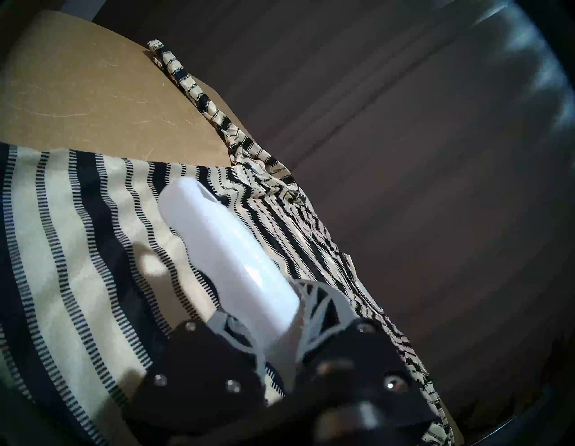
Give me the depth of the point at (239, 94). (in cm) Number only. 111.0
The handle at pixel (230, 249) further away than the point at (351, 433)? yes
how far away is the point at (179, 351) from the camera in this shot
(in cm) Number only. 6.5
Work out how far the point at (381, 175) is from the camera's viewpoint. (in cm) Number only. 96.1
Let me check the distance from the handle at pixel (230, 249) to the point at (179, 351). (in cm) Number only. 4.2
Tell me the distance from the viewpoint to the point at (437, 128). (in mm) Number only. 861
